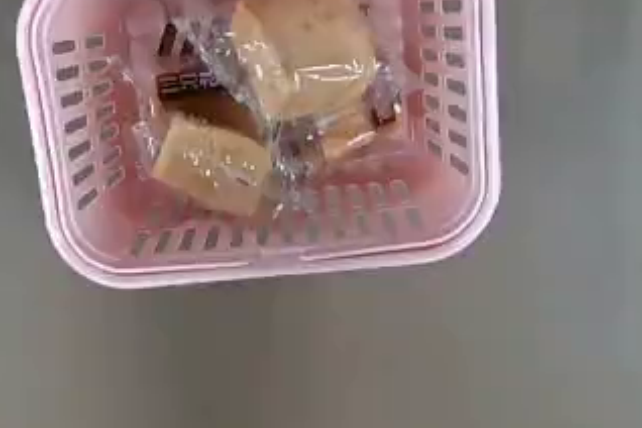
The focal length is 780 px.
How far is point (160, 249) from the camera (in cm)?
50.9
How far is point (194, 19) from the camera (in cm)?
59.1
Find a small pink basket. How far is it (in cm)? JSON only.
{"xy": [412, 208], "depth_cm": 51.8}
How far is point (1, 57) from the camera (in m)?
0.611
